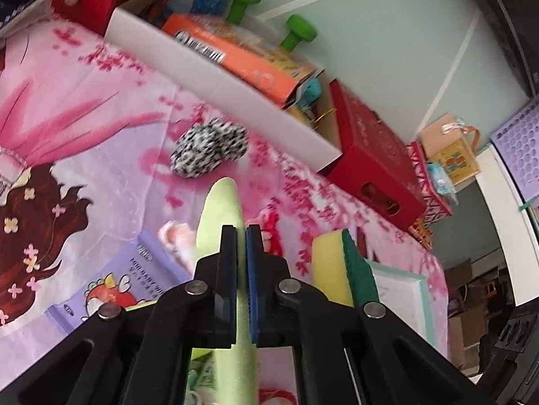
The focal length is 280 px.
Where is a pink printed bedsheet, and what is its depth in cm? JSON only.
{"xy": [18, 170], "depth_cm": 18.1}
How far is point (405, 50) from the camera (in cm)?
57.6
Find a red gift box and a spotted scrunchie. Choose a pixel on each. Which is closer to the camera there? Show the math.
Red gift box: pixel (373, 170), depth: about 51.9 cm
Spotted scrunchie: pixel (204, 147), depth: about 25.6 cm
Compare the depths: 25.6 < 51.9
Closer: spotted scrunchie
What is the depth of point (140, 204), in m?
0.237
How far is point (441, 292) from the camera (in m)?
0.481
